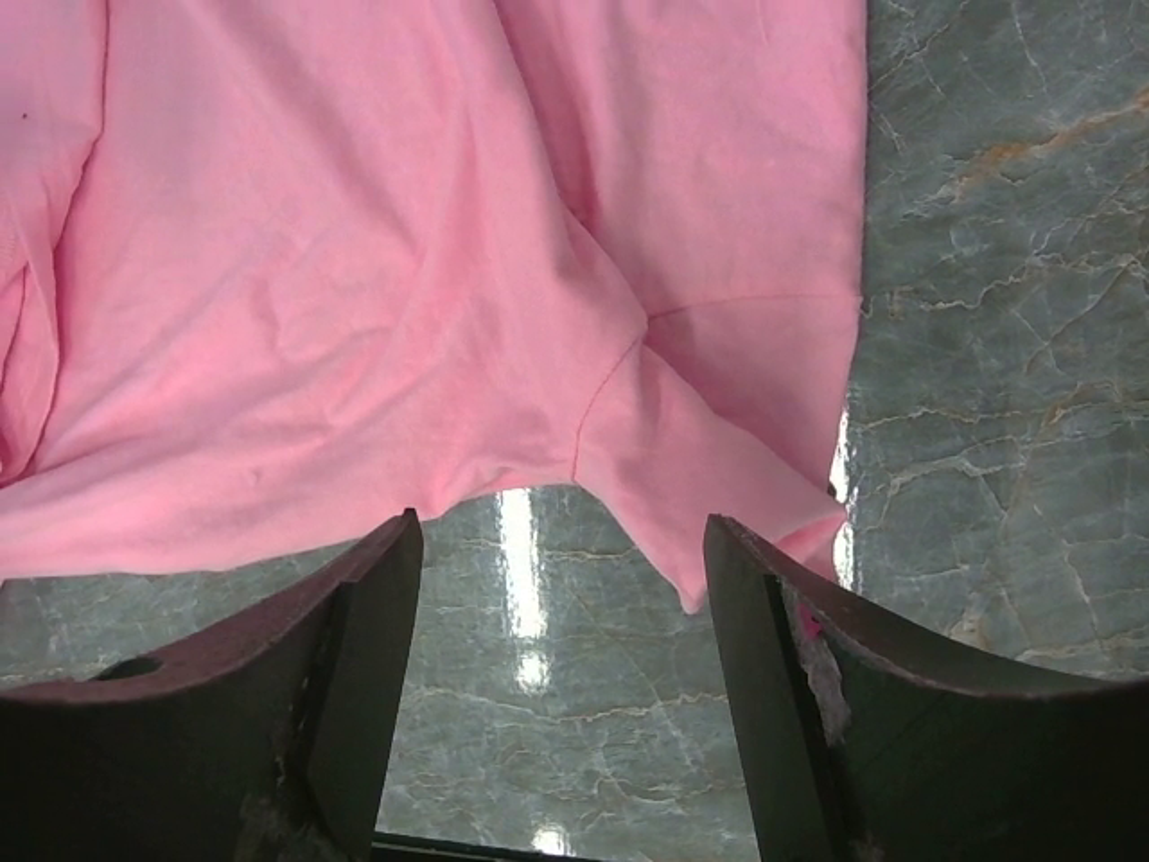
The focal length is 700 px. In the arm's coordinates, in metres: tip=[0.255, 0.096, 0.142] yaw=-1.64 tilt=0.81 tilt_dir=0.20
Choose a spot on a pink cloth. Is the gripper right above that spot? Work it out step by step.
Pink cloth: pixel (349, 261)
Spot straight below the gripper: (635, 470)
Gap right in the image ≈ -0.128 m
Gap up in the image ≈ 0.079 m
Image right, in the arm's axes = (cos(yaw), sin(yaw)) = (cos(-1.64), sin(-1.64)) = (-0.069, -0.998)
Image up, in the arm's axes = (-sin(yaw), cos(yaw)) = (0.998, -0.069)
Move = gap right * image right + gap up * image up = -0.128 * (-0.069, -0.998) + 0.079 * (0.998, -0.069) = (0.088, 0.122) m
New position = tip + move = (0.255, 0.096) + (0.088, 0.122) = (0.343, 0.218) m
Distance to move = sqrt(0.088^2 + 0.122^2) = 0.150 m
Lined up (within 0.02 m)? 0.150 >= 0.02, so no
